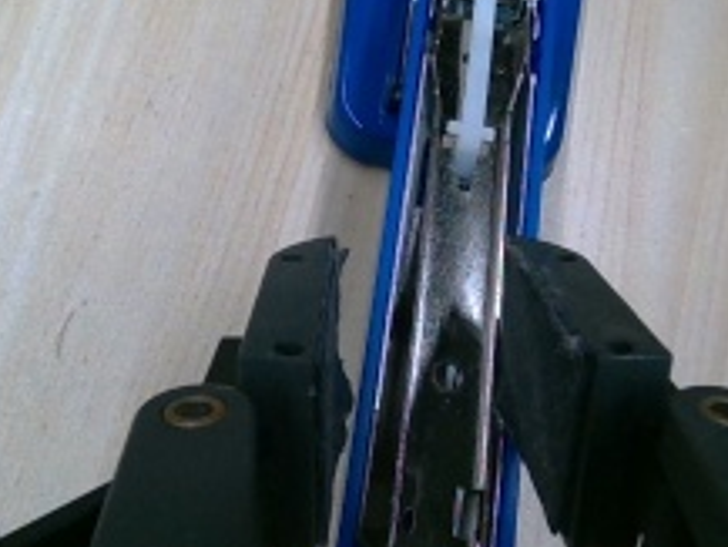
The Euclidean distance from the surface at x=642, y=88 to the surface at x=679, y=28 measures 0.02 m.
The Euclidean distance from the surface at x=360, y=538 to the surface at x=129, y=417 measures 0.06 m.
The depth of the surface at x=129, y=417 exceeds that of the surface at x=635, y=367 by 0.06 m.
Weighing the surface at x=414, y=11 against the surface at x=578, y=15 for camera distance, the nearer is the surface at x=414, y=11.
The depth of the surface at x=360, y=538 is 0.09 m.
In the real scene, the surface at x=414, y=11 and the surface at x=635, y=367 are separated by 0.08 m, point to point.
